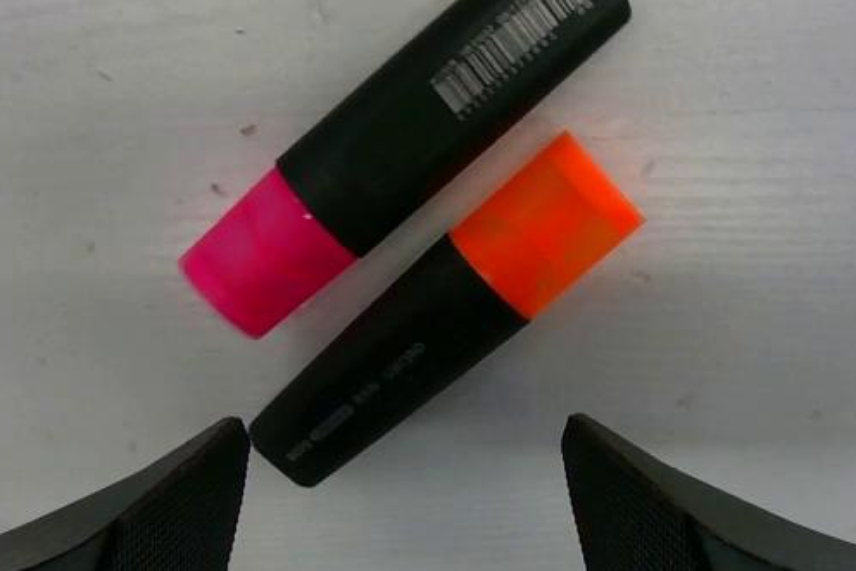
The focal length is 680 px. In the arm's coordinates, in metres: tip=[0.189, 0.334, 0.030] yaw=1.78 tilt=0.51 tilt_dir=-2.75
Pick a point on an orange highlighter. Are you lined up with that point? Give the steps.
Orange highlighter: pixel (434, 321)
Spot straight below the gripper: (409, 405)
Gap right in the picture ≈ 0.006 m
Gap up in the picture ≈ 0.021 m
Picture right, in the arm's axes = (cos(yaw), sin(yaw)) = (cos(1.78), sin(1.78)) = (-0.208, 0.978)
Picture up, in the arm's axes = (-sin(yaw), cos(yaw)) = (-0.978, -0.208)
Move = gap right * picture right + gap up * picture up = 0.006 * (-0.208, 0.978) + 0.021 * (-0.978, -0.208) = (-0.022, 0.001) m
Goal = tip + move = (0.189, 0.334) + (-0.022, 0.001) = (0.167, 0.335) m
Length of the move = sqrt((-0.022)^2 + 0.001^2) = 0.022 m
Lined up (within 0.02 m)? 0.022 >= 0.02, so no
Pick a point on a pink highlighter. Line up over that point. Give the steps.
Pink highlighter: pixel (416, 123)
Spot straight below the gripper: (409, 405)
Gap right in the picture ≈ 0.002 m
Gap up in the picture ≈ 0.062 m
Picture right, in the arm's axes = (cos(yaw), sin(yaw)) = (cos(1.78), sin(1.78)) = (-0.208, 0.978)
Picture up, in the arm's axes = (-sin(yaw), cos(yaw)) = (-0.978, -0.208)
Move = gap right * picture right + gap up * picture up = 0.002 * (-0.208, 0.978) + 0.062 * (-0.978, -0.208) = (-0.061, -0.011) m
Goal = tip + move = (0.189, 0.334) + (-0.061, -0.011) = (0.128, 0.323) m
Length of the move = sqrt((-0.061)^2 + (-0.011)^2) = 0.062 m
Already lined up (within 0.02 m)? 0.062 >= 0.02, so no
